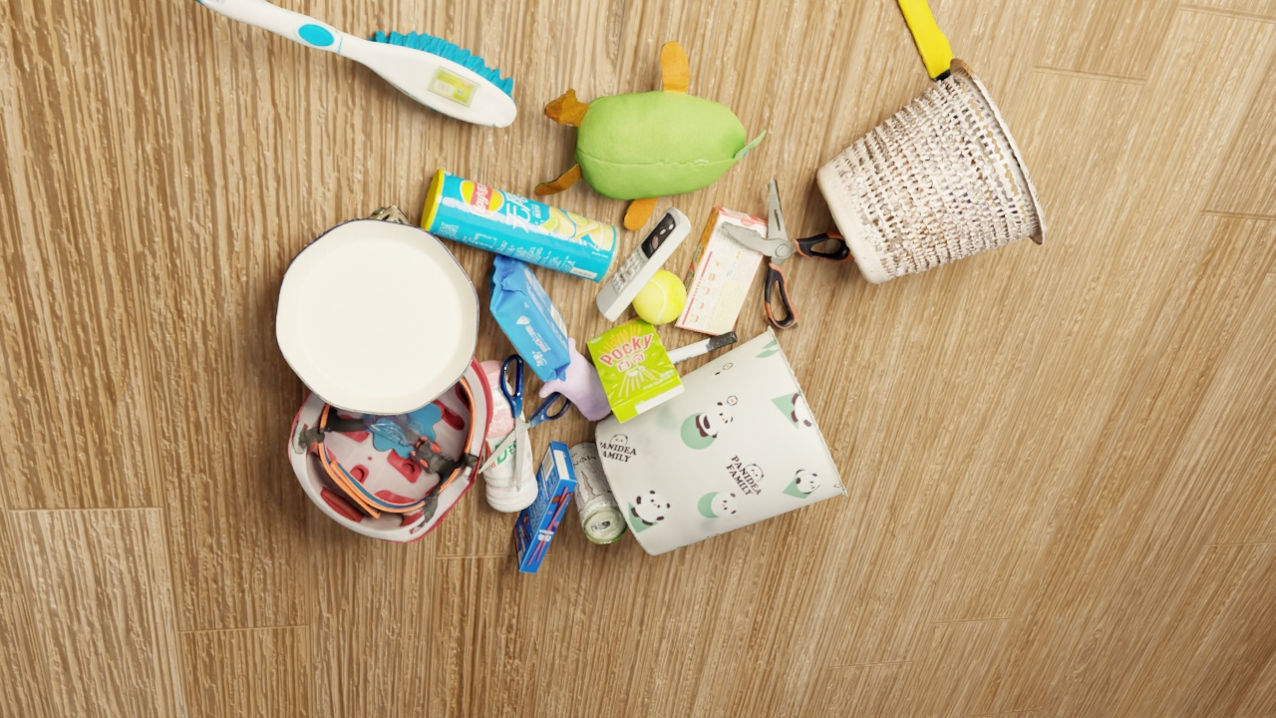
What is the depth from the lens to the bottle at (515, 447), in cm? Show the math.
Edge pixels: (505, 359), (522, 509)
Actual span parallel to the image plane ≈ 18.9 cm
Apparent span = sqrt((522 - 505)^2 + (509 - 359)^2) = 151 px
Focal length ≈ 910 px
Depth = focal length * actual span / apparent span = 910 * 18.9 / 151 = 113.9 cm
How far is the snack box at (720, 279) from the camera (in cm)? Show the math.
Edge pixels: (745, 213), (698, 332)
Actual span parallel to the image plane ≈ 15.7 cm
Apparent span = sqrt((745 - 698)^2 + (332 - 213)^2) = 128 px
Depth = focal length * actual span / apparent span = 910 * 15.7 / 128 = 111.6 cm
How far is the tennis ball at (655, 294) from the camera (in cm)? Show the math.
Edge pixels: (677, 277), (644, 321)
Actual span parallel to the image plane ≈ 6.7 cm
Apparent span = sqrt((677 - 644)^2 + (321 - 277)^2) = 55 px
Depth = focal length * actual span / apparent span = 910 * 6.7 / 55 = 110.9 cm
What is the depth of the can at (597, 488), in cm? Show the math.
Edge pixels: (572, 446), (611, 543)
Actual span parallel to the image plane ≈ 13.3 cm
Apparent span = sqrt((611 - 572)^2 + (543 - 446)^2) = 105 px
Depth = focal length * actual span / apparent span = 910 * 13.3 / 105 = 115.3 cm
